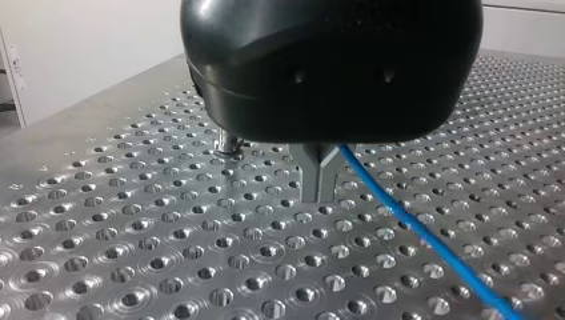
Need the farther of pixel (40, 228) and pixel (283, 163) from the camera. pixel (283, 163)
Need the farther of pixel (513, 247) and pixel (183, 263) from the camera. pixel (513, 247)
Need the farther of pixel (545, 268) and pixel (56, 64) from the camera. pixel (56, 64)
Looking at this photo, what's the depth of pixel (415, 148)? approximately 28.4 centimetres
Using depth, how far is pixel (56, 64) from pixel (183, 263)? approximately 145.3 centimetres
